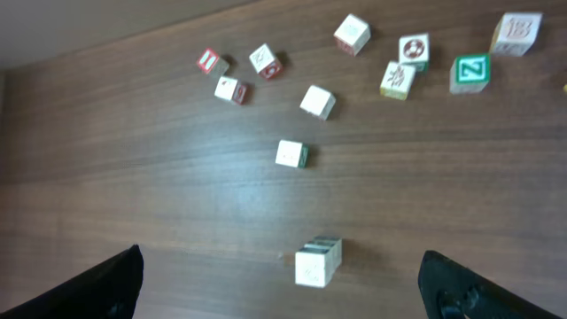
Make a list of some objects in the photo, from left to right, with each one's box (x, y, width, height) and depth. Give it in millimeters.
- white toy block: [197, 48, 32, 29], 422 mm
- white toy block: [214, 76, 34, 29], 404 mm
- white toy block: [249, 43, 34, 37], 387 mm
- white toy block: [276, 140, 32, 27], 357 mm
- white toy block: [295, 247, 39, 41], 274 mm
- white toy block: [300, 85, 36, 35], 354 mm
- white toy block: [334, 14, 36, 42], 347 mm
- white toy block: [380, 61, 36, 39], 322 mm
- white toy block: [399, 33, 31, 39], 319 mm
- white toy block: [450, 54, 41, 40], 296 mm
- white toy block: [490, 12, 52, 45], 285 mm

